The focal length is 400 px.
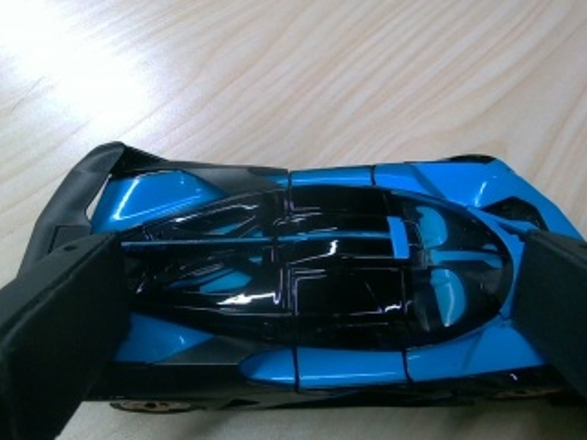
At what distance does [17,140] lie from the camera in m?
0.159

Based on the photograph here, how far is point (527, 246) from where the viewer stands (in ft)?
0.275

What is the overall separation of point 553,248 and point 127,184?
0.093m

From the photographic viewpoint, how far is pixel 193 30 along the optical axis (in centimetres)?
20.1

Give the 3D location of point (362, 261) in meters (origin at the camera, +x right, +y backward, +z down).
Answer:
(0.016, -0.091, 0.009)

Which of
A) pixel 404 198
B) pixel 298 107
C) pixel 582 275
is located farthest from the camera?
pixel 298 107

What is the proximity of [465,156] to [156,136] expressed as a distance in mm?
116

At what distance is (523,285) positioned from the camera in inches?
3.36

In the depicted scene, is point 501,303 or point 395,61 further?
point 395,61

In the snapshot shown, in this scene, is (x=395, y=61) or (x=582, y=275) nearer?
(x=582, y=275)

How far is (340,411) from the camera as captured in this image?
0.349 feet

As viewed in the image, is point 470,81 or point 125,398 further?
point 470,81

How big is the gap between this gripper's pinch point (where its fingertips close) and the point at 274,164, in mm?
51

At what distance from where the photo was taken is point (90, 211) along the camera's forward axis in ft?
0.316

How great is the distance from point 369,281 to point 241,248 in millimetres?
30

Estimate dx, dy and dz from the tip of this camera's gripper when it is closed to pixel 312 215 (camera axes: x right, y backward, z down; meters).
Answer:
(-0.001, 0.012, -0.009)

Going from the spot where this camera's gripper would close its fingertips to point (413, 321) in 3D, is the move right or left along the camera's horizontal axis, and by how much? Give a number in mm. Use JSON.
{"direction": "right", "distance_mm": 22}

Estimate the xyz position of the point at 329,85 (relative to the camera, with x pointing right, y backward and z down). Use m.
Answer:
(0.016, -0.179, -0.060)

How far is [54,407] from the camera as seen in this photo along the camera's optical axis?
59mm

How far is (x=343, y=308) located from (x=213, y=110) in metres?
0.112

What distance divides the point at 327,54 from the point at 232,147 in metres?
0.073

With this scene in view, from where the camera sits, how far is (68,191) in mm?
94

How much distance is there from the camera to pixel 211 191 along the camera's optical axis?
96 mm

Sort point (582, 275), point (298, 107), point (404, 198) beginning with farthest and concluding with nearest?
point (298, 107) > point (404, 198) > point (582, 275)

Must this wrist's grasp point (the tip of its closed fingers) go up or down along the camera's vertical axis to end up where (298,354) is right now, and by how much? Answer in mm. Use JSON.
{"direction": "down", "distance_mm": 22}

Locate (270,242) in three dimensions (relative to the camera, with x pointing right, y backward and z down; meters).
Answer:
(-0.005, -0.089, 0.005)
